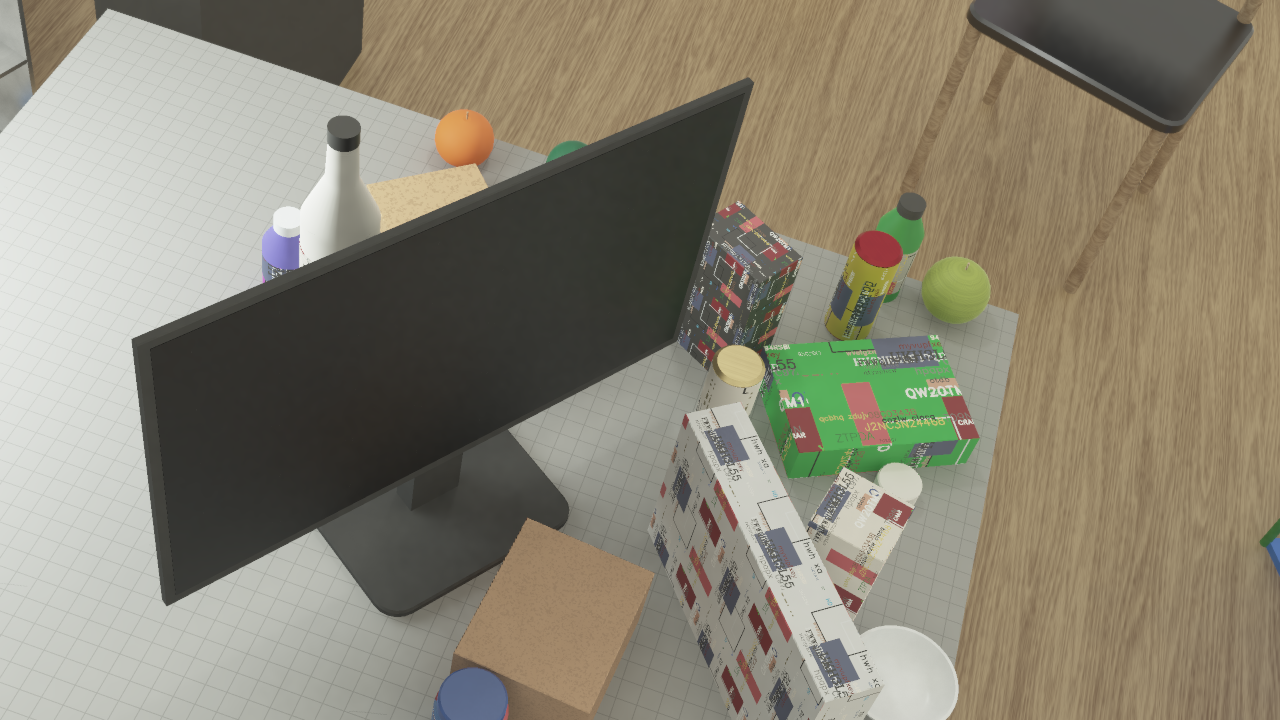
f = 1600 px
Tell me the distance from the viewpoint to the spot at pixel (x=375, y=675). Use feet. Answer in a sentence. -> That's 4.7 feet.
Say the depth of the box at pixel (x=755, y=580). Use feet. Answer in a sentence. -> I'd estimate 4.4 feet.
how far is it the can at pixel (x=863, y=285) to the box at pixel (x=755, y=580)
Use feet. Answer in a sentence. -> They're about 1.5 feet apart.
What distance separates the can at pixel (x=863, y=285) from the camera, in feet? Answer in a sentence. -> That's 5.6 feet.
